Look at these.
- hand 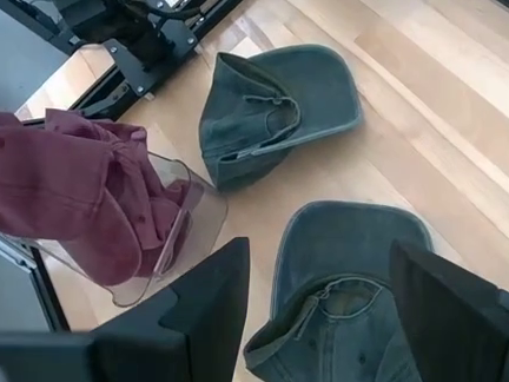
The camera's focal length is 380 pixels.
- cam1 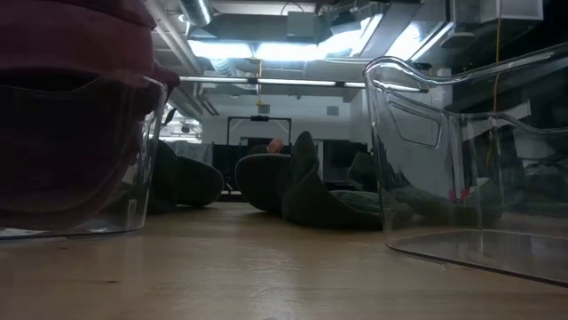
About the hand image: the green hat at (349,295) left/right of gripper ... right
